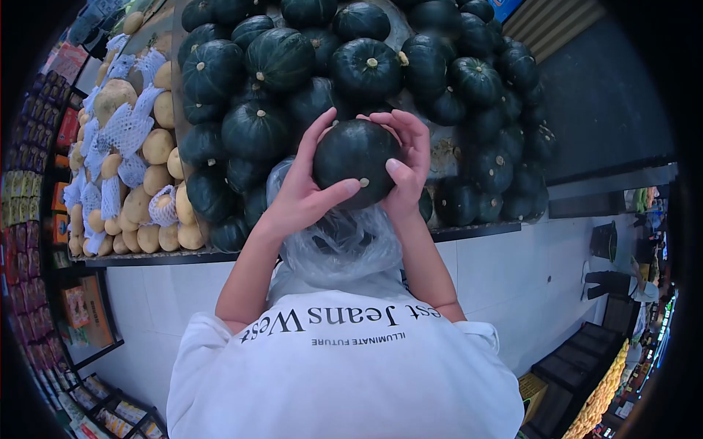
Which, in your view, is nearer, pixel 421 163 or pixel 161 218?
pixel 421 163

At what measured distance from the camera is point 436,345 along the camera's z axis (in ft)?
0.65

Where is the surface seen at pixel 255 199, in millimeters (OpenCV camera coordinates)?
(-136, -30, 299)

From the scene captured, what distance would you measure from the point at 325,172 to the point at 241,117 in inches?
5.16

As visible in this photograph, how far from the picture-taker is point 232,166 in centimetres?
29.4

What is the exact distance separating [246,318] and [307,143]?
246mm

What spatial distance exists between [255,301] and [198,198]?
18.0 cm

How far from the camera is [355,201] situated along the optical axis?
243mm

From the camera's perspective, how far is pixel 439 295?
317 millimetres

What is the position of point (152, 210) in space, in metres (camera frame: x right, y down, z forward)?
(-0.360, -0.024, 0.292)

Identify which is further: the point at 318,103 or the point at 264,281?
the point at 264,281

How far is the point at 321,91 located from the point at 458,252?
1.45m

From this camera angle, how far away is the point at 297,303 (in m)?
0.24

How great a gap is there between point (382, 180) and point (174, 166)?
352 millimetres

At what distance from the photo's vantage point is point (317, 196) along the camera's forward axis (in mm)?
224

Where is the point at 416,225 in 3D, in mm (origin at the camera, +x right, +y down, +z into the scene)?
(82, 7, 277)

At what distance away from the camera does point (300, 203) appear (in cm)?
23.0

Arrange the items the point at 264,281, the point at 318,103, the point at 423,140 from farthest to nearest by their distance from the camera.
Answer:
the point at 264,281, the point at 318,103, the point at 423,140

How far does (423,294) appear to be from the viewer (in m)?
0.32

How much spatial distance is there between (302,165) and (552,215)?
8.278ft

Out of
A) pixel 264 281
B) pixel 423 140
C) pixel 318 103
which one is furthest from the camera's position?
pixel 264 281

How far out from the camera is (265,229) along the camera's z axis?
0.799ft

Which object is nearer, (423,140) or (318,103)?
(423,140)
